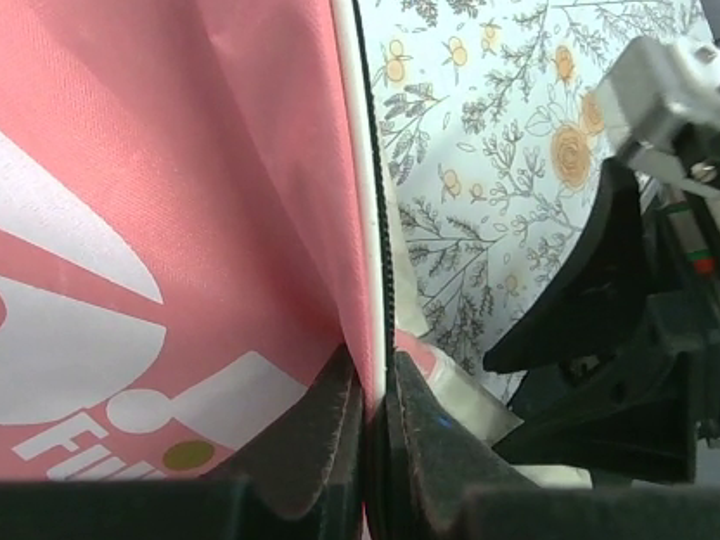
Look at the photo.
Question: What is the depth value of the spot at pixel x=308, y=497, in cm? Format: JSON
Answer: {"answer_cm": 7}

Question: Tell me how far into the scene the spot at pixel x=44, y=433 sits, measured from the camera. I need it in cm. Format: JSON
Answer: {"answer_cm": 20}

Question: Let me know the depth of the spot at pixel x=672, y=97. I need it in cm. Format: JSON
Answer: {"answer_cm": 18}

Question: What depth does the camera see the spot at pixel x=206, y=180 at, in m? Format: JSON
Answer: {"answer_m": 0.19}

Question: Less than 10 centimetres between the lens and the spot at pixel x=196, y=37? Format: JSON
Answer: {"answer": false}

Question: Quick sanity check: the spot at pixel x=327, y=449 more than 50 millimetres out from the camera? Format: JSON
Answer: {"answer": true}

